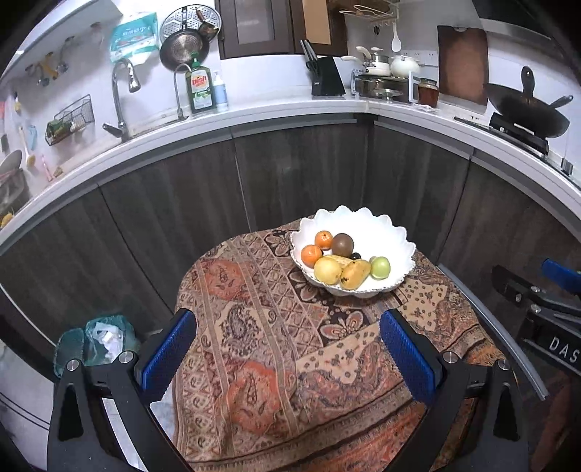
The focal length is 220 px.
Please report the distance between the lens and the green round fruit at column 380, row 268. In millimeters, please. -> ~439mm
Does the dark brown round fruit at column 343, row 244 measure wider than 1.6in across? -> Yep
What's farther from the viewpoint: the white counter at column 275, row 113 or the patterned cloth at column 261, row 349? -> The white counter
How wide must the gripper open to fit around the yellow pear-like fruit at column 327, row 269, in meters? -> ~0.058m
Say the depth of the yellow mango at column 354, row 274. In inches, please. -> ~16.8in
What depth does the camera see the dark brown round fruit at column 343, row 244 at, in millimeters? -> ~489mm
